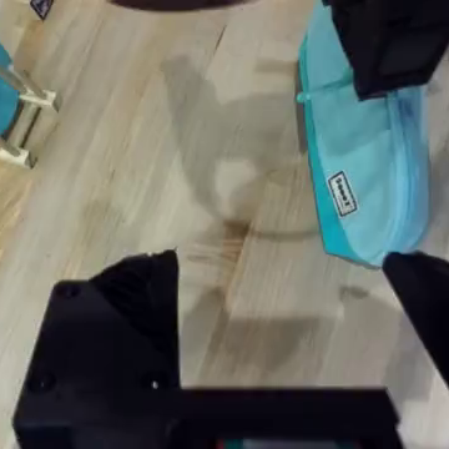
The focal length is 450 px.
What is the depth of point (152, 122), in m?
0.455
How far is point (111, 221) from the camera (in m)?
0.439
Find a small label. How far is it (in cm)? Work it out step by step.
Position in the image: (346, 201)
Edge pixels: (334, 175), (349, 213)
Apparent size = sqrt((349 - 334)^2 + (213 - 175)^2) = 41 px
Physical size ≈ 3.2 cm
Depth = focal length * physical size / apparent size = 450 * 3.2 / 41 = 35.1 cm
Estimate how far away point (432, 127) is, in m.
0.390
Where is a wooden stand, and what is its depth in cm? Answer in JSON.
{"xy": [35, 95], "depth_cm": 47.1}
